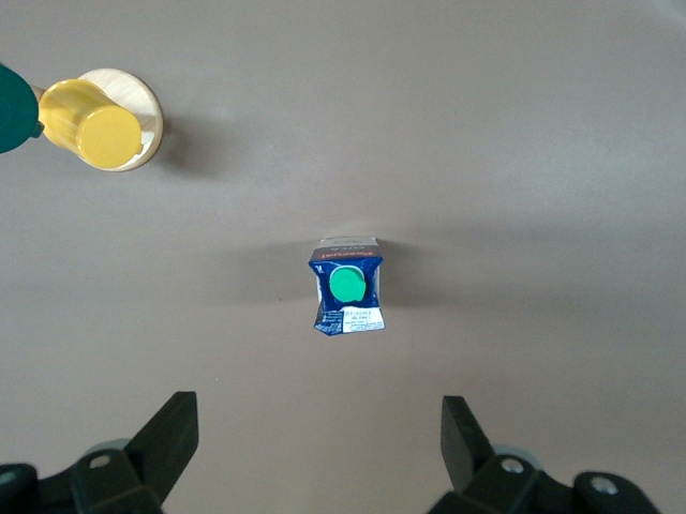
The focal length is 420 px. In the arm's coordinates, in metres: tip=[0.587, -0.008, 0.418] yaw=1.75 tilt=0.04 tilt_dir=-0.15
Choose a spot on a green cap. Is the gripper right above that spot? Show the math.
Green cap: pixel (346, 283)
Spot straight below the gripper: (338, 299)
Error right in the image ≈ 0.008 m
Error up in the image ≈ 0.015 m
Image right, in the arm's axes = (cos(yaw), sin(yaw)) = (cos(1.75), sin(1.75)) = (-0.178, 0.984)
Image up, in the arm's axes = (-sin(yaw), cos(yaw)) = (-0.984, -0.178)
Move = error right * image right + error up * image up = 0.008 * (-0.178, 0.984) + 0.015 * (-0.984, -0.178) = (-0.016, 0.005) m
Goal = tip + move = (0.587, -0.008) + (-0.016, 0.005) = (0.571, -0.003) m
Distance to move = sqrt((-0.016)^2 + 0.005^2) = 0.017 m
Lined up (within 0.02 m)? 0.017 < 0.02, so yes
